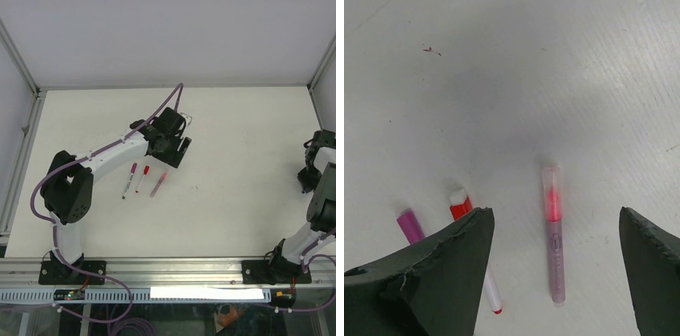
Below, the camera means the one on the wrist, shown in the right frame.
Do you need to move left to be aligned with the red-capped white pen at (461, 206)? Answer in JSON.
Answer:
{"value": true}
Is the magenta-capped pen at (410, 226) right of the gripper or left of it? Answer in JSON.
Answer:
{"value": "left"}
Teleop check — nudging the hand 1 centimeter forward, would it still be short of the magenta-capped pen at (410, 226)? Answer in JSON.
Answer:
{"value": true}
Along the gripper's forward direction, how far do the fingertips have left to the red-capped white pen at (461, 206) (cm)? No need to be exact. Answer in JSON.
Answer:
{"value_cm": 4}
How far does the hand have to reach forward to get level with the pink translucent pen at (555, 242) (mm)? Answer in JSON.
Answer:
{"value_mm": 28}
